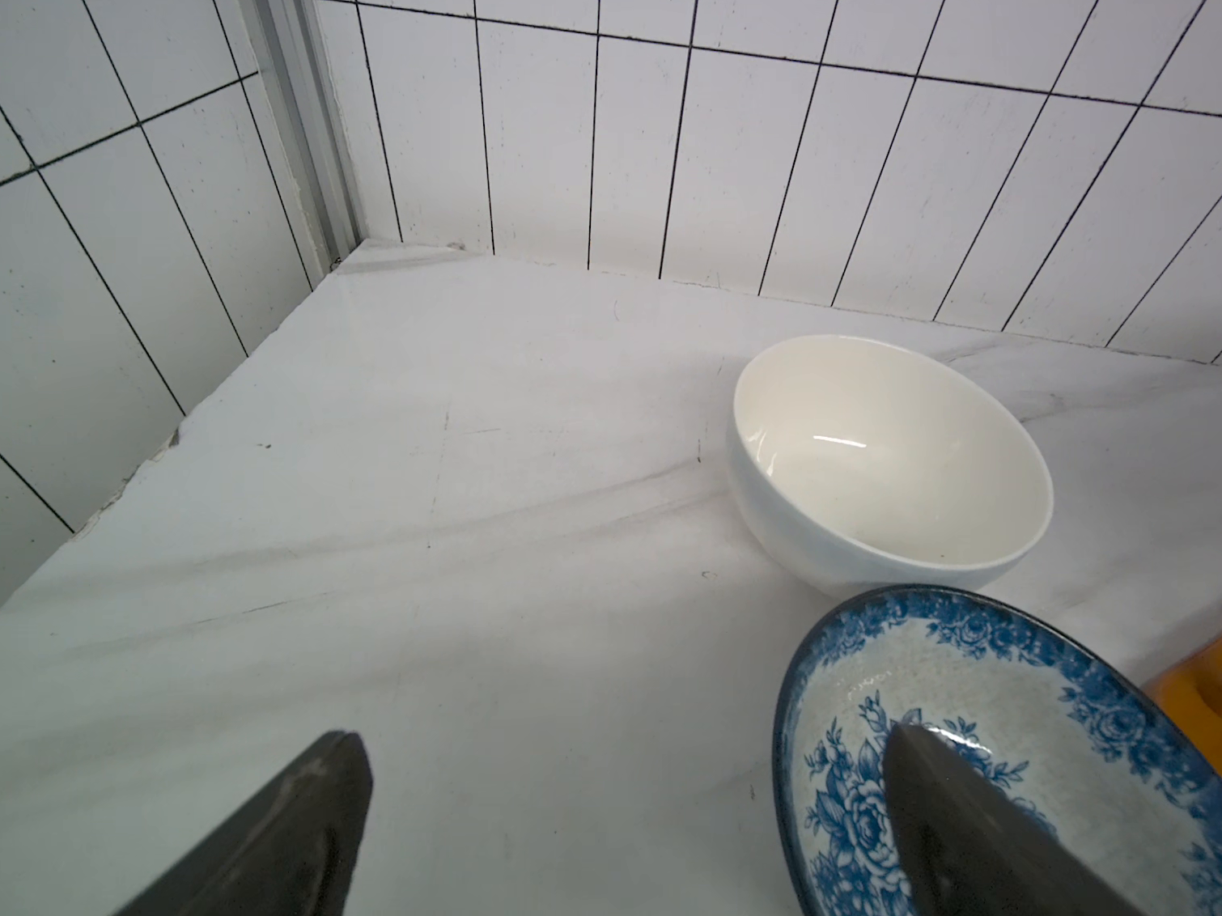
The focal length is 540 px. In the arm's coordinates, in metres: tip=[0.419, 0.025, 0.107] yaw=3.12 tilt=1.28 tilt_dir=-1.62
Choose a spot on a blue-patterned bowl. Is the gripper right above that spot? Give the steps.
Blue-patterned bowl: at (940, 658)
Going straight down, the gripper lands at: (580, 873)
Offset right in the picture ≈ 0.112 m
Offset up in the picture ≈ 0.046 m
Picture right, in the arm's axes = (cos(yaw), sin(yaw)) = (cos(3.12), sin(3.12)) = (-1.000, 0.022)
Picture up, in the arm's axes = (-sin(yaw), cos(yaw)) = (-0.022, -1.000)
Move = offset right × picture right + offset up × picture up = 0.112 × (-1.000, 0.022) + 0.046 × (-0.022, -1.000) = (-0.113, -0.044) m
Goal = tip + move = (0.419, 0.025) + (-0.113, -0.044) = (0.306, -0.019) m
Length of the move = √((-0.113)² + (-0.044)²) = 0.121 m
Lined up (within 0.02 m)? 0.121 ≥ 0.02, so no
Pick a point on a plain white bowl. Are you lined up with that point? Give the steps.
Plain white bowl: at (892, 480)
Going straight down, the gripper lands at: (580, 873)
Offset right in the picture ≈ 0.139 m
Offset up in the picture ≈ 0.136 m
Picture right, in the arm's axes = (cos(yaw), sin(yaw)) = (cos(3.12), sin(3.12)) = (-1.000, 0.022)
Picture up, in the arm's axes = (-sin(yaw), cos(yaw)) = (-0.022, -1.000)
Move = offset right × picture right + offset up × picture up = 0.139 × (-1.000, 0.022) + 0.136 × (-0.022, -1.000) = (-0.142, -0.133) m
Goal = tip + move = (0.419, 0.025) + (-0.142, -0.133) = (0.277, -0.108) m
Length of the move = √((-0.142)² + (-0.133)²) = 0.195 m
Lined up (within 0.02 m)? 0.195 ≥ 0.02, so no
